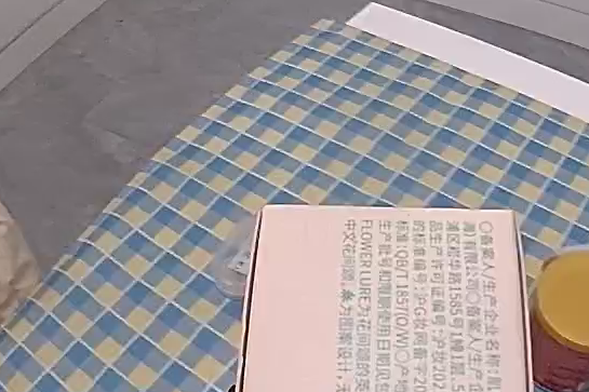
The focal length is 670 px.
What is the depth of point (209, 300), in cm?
38.9
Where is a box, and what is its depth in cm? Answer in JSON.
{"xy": [385, 386], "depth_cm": 9.3}
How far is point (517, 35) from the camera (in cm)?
129.0
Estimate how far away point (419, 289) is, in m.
0.100
